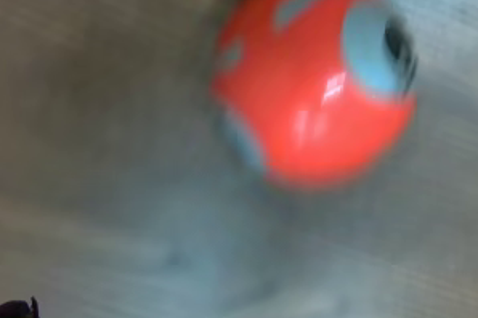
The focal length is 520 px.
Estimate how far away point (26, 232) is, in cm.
20.3
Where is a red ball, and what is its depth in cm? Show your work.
Pixel: (315, 53)
Edge pixels: (226, 117), (404, 35)
Apparent size = sqrt((404 - 226)**2 + (117 - 35)**2) = 196 px
Actual size ~ 5.0 cm
Distance from the camera = focal length * actual size / apparent size = 520 * 5.0 / 196 = 13.3 cm
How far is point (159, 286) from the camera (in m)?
0.209
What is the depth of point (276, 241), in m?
0.202
